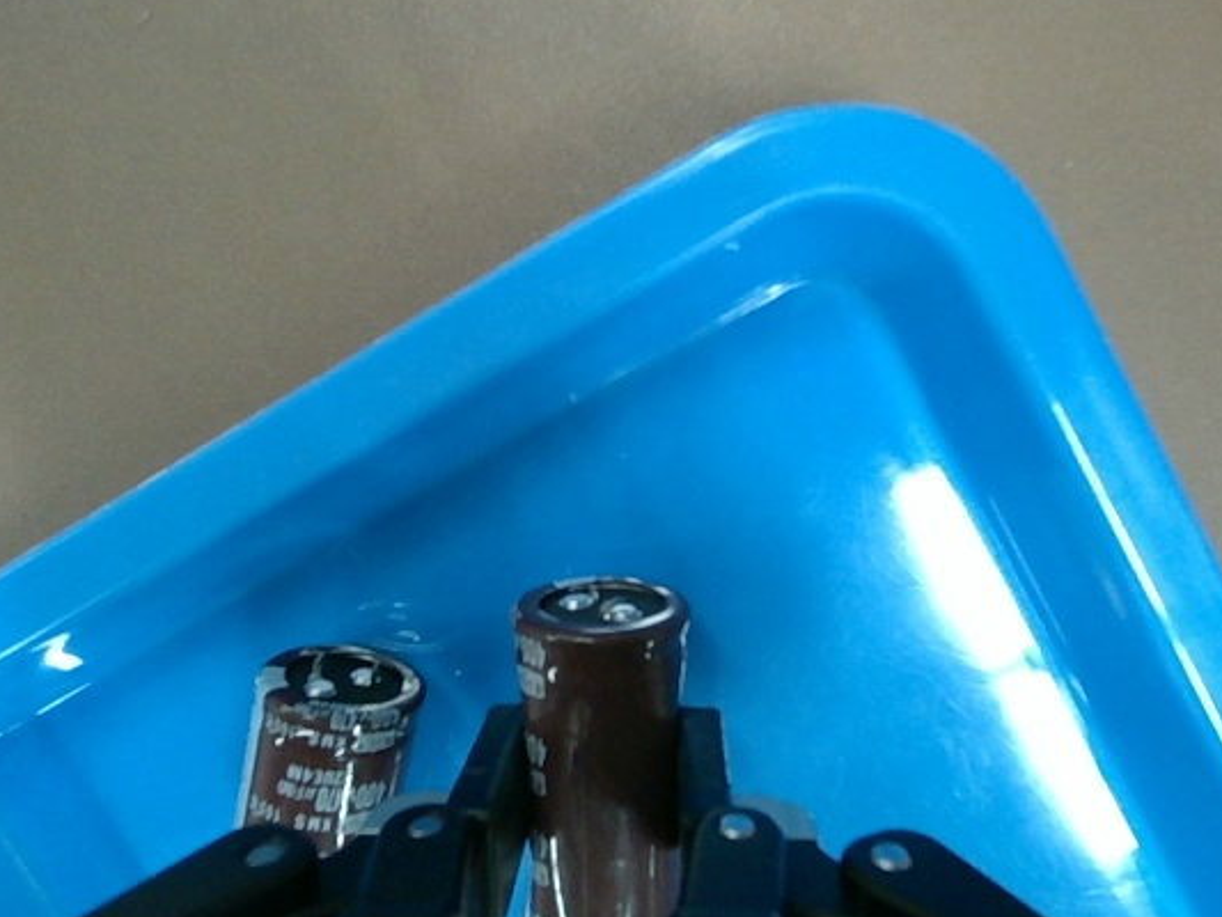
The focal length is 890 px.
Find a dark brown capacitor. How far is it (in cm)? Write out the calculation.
Pixel: (333, 707)
Opposite edges: (252, 728), (405, 766)
Span in pixels = sqrt((405 - 252)^2 + (766 - 728)^2) = 158 px
Actual span: about 2.7 cm
Depth = focal length * actual span / span in pixels = 890 * 2.7 / 158 = 15.2 cm
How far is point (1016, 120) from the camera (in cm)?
15.9
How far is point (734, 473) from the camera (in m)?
0.167
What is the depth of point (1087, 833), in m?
0.173
